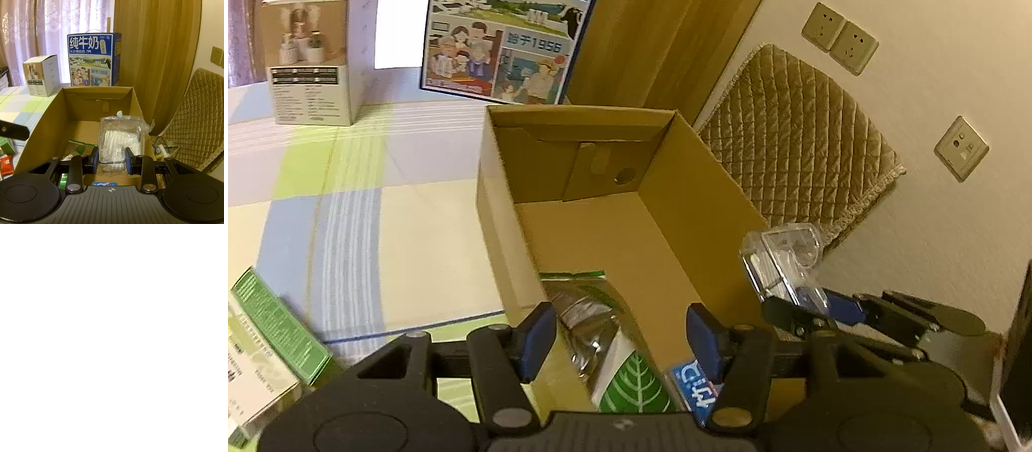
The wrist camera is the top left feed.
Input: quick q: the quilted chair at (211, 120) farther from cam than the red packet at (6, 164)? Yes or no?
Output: yes
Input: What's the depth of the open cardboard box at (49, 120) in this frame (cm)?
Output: 28.0 cm
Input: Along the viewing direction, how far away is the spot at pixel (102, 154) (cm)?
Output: 13.1 cm
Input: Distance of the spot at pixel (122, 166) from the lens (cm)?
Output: 12.0 cm
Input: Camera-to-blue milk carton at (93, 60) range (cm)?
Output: 50.7 cm
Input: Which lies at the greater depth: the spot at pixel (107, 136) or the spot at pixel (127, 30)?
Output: the spot at pixel (127, 30)
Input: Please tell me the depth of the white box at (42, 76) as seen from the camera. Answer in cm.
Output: 50.0 cm
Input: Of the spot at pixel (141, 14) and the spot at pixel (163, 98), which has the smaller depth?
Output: the spot at pixel (141, 14)
